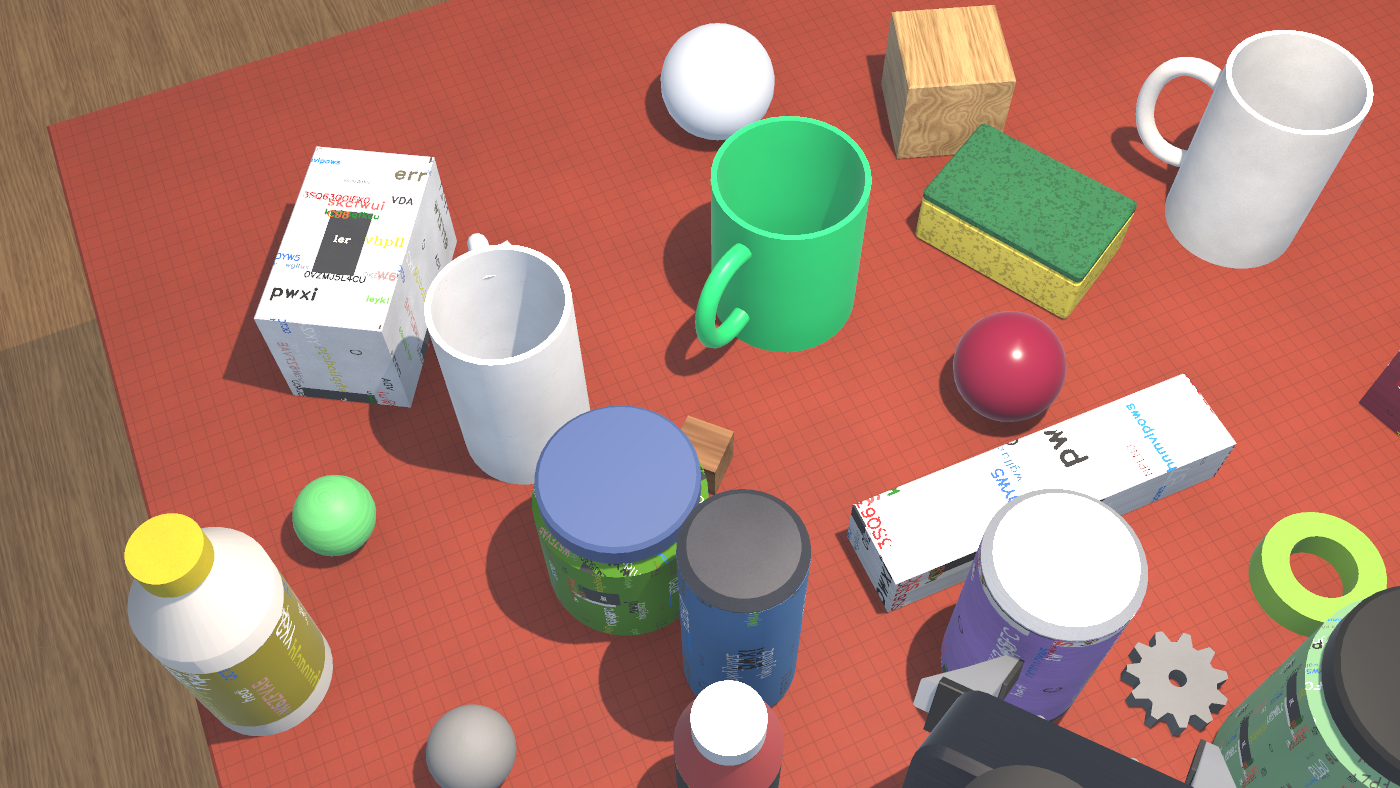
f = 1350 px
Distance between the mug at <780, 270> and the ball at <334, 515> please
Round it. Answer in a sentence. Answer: In the real scene, the mug at <780, 270> and the ball at <334, 515> are separated by 25 cm, point to point.
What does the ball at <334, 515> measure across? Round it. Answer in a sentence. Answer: The real width of the ball at <334, 515> is roughly 4 cm.
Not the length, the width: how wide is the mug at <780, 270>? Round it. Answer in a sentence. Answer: The mug at <780, 270> measures 8 cm across.
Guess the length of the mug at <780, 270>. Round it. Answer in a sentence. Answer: The estimated length of the mug at <780, 270> is 12 cm.
